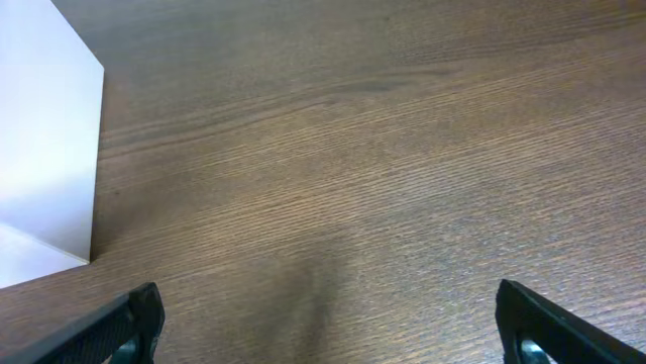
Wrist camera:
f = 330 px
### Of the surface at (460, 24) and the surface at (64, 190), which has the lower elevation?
the surface at (460, 24)

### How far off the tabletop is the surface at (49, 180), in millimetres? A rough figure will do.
40 millimetres

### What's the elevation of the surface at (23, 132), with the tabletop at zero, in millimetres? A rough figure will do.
62 millimetres

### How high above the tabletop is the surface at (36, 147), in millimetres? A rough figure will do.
52 millimetres

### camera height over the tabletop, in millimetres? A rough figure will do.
187 millimetres

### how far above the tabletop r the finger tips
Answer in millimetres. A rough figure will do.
88 millimetres

